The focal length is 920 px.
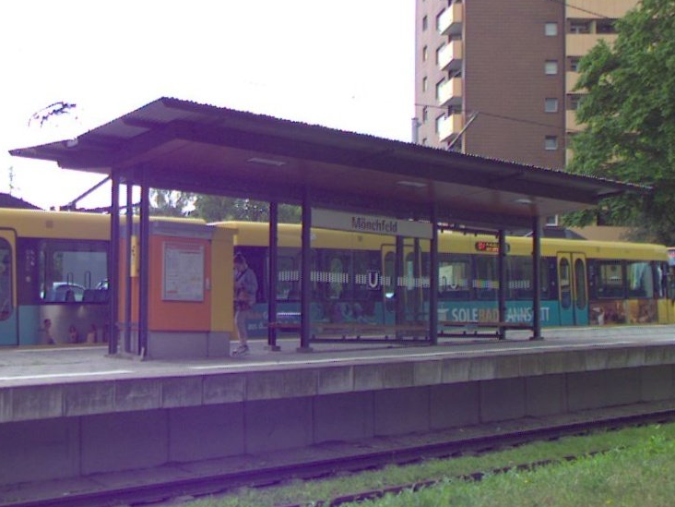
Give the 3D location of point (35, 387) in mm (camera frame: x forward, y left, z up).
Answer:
(8589, 2937, -1262)

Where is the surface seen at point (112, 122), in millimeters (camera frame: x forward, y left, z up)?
(12389, 3088, 1764)

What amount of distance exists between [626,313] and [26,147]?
20.7 meters

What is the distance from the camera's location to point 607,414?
16.1 metres

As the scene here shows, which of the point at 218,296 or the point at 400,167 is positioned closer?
the point at 218,296

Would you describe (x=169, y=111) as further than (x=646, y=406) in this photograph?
No

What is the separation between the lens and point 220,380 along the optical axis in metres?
10.3

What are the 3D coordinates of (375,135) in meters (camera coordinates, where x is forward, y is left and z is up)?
(13.96, -0.50, 1.67)

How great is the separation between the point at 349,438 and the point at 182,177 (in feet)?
14.6

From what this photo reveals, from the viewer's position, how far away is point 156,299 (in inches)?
518

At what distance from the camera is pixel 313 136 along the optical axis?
1402 cm

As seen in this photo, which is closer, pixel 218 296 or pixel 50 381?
pixel 50 381

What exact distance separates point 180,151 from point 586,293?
60.9 feet

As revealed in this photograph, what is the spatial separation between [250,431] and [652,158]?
1579 inches

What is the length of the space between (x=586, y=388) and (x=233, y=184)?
7.03 metres

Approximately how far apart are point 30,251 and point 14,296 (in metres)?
0.88

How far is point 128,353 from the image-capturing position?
1309cm

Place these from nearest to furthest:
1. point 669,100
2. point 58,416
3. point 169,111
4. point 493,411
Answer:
1. point 58,416
2. point 169,111
3. point 493,411
4. point 669,100

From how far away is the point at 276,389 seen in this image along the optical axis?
430 inches

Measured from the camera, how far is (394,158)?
15305 millimetres

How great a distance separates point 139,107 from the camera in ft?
38.3

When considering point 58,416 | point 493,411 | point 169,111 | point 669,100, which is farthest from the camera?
point 669,100

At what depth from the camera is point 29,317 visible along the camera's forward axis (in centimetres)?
1570
